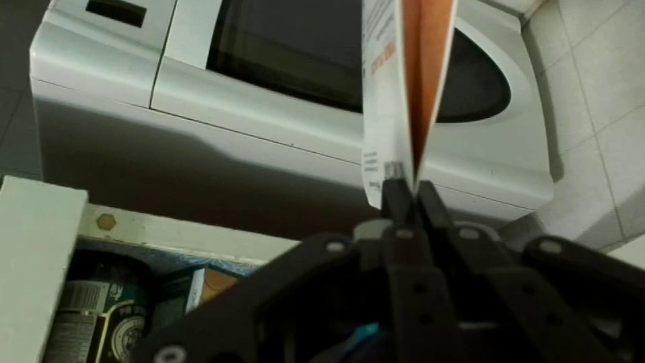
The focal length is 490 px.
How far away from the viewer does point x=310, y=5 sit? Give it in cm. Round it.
Approx. 46 cm
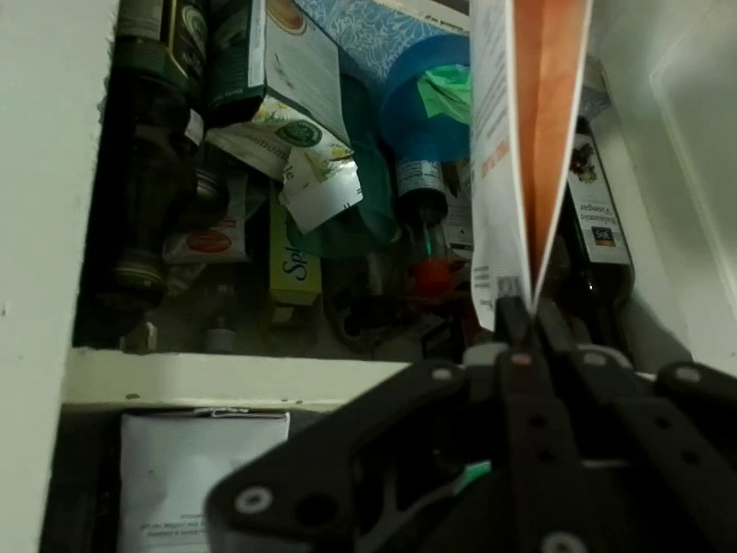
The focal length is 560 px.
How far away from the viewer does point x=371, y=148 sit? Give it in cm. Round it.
Approx. 48 cm
